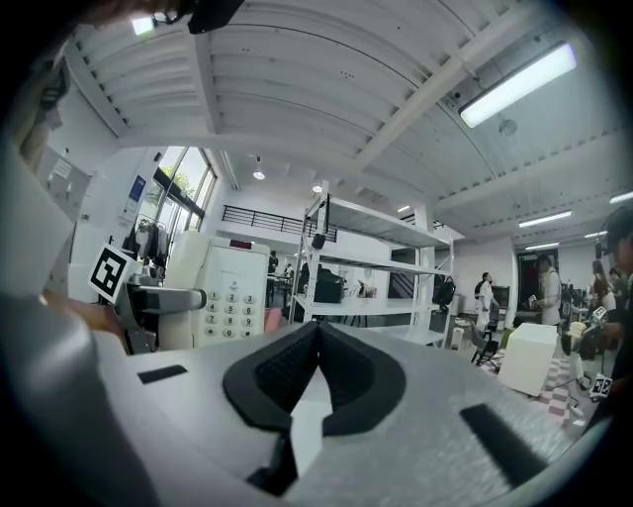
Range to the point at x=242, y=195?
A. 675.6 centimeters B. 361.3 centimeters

A

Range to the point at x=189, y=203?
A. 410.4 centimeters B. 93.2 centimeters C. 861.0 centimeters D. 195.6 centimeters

A

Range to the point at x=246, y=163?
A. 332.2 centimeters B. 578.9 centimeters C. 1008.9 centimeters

B

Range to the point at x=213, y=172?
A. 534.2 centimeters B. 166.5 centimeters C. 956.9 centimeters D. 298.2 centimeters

A

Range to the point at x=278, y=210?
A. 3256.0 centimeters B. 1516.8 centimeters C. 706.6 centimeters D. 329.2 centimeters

C

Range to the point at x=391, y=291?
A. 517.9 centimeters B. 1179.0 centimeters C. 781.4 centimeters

A

